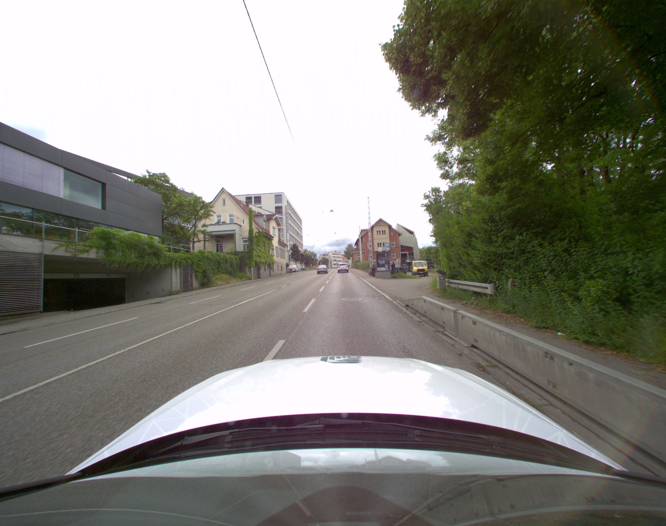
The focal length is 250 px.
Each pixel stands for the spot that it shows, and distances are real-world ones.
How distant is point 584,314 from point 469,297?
435 centimetres

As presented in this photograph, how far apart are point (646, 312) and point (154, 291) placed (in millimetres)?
24295

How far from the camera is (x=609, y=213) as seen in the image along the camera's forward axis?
580cm

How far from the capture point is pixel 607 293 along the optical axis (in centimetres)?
434

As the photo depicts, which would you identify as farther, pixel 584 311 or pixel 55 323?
pixel 55 323

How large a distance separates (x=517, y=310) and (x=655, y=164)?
139 inches

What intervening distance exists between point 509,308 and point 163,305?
14224mm

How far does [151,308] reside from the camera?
11.4m

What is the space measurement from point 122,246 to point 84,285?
16.9 meters

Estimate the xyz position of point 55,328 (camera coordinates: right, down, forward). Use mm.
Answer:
(-8882, 2095, 7846)

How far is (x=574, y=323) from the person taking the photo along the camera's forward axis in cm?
442

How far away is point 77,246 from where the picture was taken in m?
12.4

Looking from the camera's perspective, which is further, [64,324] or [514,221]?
[64,324]

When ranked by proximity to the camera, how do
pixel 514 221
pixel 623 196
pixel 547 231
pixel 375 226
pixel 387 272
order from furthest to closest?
pixel 375 226 → pixel 387 272 → pixel 514 221 → pixel 547 231 → pixel 623 196

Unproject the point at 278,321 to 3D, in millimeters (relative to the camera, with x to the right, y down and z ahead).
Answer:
(-1623, 1610, 6800)

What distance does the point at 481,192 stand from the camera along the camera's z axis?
21.0 ft

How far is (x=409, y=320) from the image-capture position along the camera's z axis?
669 cm

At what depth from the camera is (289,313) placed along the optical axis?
25.2 feet

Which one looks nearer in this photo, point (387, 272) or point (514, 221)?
point (514, 221)

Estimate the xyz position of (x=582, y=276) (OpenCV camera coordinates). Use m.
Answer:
(5.06, 0.31, 5.15)

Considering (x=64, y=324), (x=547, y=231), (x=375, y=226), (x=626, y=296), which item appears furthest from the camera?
(x=375, y=226)

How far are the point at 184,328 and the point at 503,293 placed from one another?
8531 mm

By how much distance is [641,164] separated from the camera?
499 centimetres
